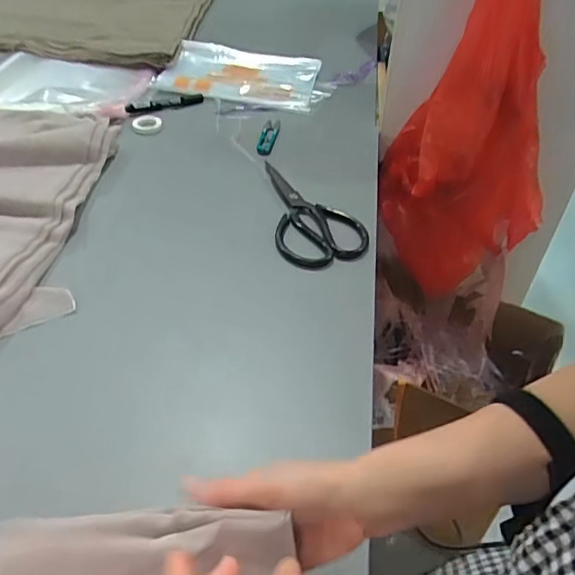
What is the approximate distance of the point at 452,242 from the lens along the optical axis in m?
0.965

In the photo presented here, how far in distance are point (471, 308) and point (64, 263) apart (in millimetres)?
735

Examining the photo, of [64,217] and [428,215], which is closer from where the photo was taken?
[64,217]

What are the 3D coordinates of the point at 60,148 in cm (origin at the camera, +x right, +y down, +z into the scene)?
(-32.8, -20.0, 78.4)

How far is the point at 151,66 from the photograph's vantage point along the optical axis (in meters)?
1.049

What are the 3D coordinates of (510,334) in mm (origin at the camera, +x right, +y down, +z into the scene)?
(430, 90, 1048)

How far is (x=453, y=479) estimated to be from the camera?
14.03 inches

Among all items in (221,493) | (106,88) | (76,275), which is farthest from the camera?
(106,88)

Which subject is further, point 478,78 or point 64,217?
point 478,78

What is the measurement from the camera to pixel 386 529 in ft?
1.196

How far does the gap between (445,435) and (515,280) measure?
2.961 ft

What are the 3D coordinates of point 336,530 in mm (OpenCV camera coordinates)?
(32, 159, 356)

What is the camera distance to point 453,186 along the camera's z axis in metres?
0.881

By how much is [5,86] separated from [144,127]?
375 millimetres

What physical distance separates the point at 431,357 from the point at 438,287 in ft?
0.430

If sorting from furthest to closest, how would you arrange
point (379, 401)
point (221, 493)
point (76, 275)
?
point (379, 401) → point (76, 275) → point (221, 493)

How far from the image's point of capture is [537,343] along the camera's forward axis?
1059 mm

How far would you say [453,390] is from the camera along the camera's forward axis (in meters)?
1.006

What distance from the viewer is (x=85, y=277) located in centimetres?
63.3

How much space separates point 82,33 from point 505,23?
0.796 metres

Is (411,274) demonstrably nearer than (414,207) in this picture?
No

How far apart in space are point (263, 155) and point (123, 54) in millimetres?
406

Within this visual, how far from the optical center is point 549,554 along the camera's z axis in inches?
10.89
